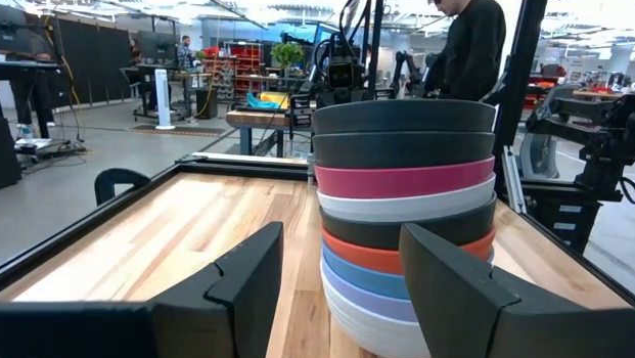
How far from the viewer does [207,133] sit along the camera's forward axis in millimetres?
5184

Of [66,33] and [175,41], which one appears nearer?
[66,33]

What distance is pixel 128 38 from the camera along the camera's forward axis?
18.242 feet

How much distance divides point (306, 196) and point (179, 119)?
582.5 cm

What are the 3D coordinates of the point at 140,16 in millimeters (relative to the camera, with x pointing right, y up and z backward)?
(-2935, 2686, -5454)

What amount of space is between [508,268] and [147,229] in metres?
0.535

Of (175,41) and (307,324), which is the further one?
(175,41)

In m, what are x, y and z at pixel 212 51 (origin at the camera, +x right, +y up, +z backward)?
(-1.732, 2.090, -5.430)

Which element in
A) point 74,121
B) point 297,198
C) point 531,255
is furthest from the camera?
point 74,121

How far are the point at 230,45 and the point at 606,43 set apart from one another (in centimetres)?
542.9

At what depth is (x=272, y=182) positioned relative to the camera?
0.754 m

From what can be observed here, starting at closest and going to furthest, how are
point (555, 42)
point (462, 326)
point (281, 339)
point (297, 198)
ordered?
point (462, 326) → point (281, 339) → point (297, 198) → point (555, 42)

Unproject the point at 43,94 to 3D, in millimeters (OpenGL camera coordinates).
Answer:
(-3096, 952, -3700)

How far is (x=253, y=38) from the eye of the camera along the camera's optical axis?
554.0 centimetres

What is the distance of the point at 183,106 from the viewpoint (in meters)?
5.870

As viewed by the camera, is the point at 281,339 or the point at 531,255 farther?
the point at 531,255

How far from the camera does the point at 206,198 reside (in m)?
0.639

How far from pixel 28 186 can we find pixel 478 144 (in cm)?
380.6

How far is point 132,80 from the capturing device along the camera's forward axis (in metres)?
5.694

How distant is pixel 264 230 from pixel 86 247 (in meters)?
0.472

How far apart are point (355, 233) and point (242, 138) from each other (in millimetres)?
1764

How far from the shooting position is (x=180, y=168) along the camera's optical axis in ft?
2.558

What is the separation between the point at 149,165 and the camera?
11.988ft
